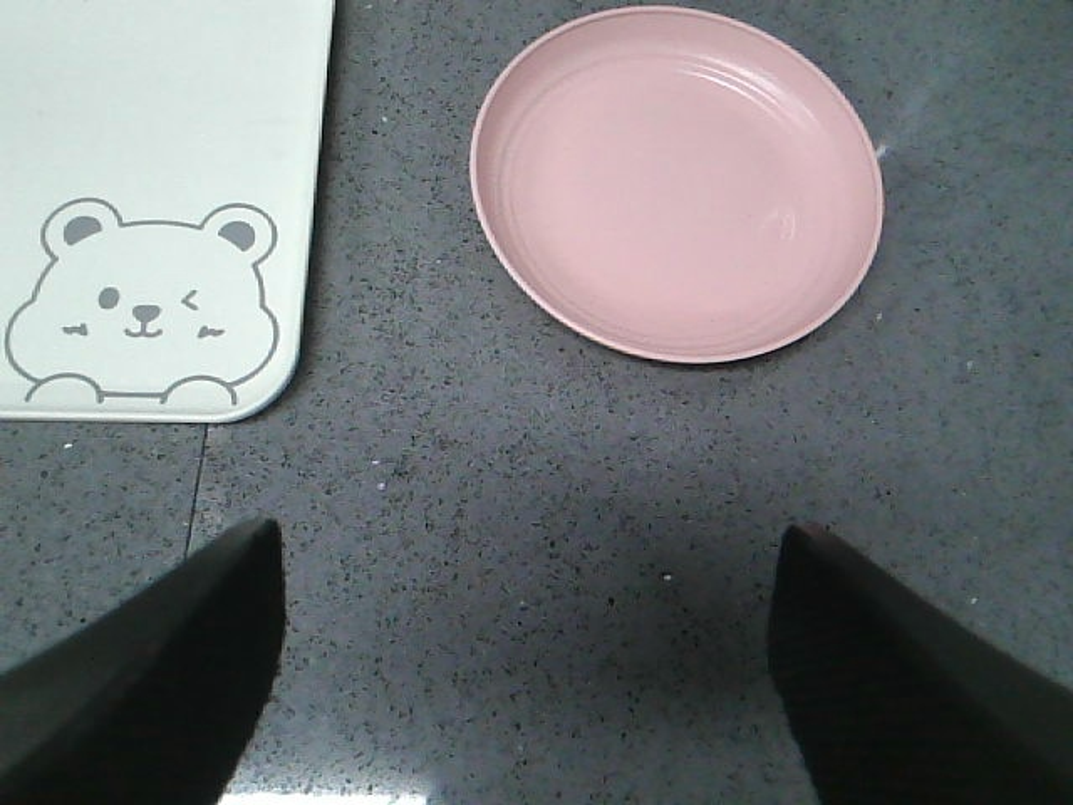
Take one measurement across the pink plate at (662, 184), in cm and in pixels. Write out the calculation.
Real size ≈ 19.7 cm
Edge pixels: (473, 184), (881, 184)
Size in pixels = 881 - 473 = 408 px
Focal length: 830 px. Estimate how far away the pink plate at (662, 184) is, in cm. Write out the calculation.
Depth = focal length × real size / size in pixels = 830 × 19.7 / 408 = 40.1 cm
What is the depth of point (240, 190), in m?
0.405
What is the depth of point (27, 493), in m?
0.350
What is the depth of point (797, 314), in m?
0.387
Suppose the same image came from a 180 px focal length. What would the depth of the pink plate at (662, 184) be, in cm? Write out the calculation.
Depth = focal length × real size / size in pixels = 180 × 19.7 / 408 = 8.7 cm
